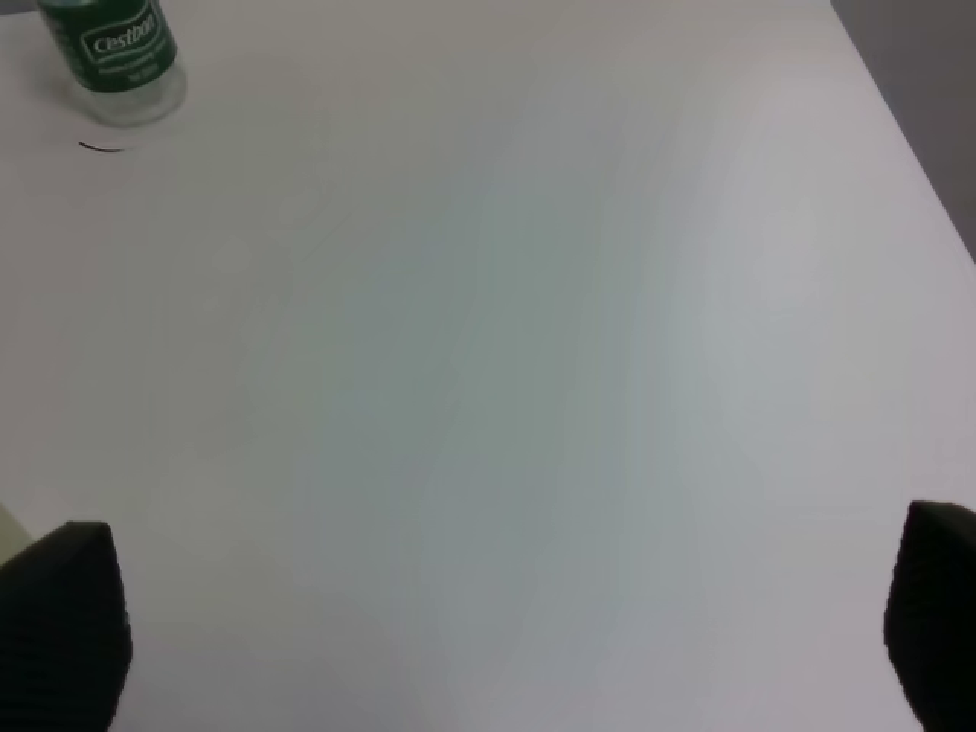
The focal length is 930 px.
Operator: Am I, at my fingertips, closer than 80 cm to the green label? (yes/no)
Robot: yes
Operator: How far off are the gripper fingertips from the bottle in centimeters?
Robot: 43.7
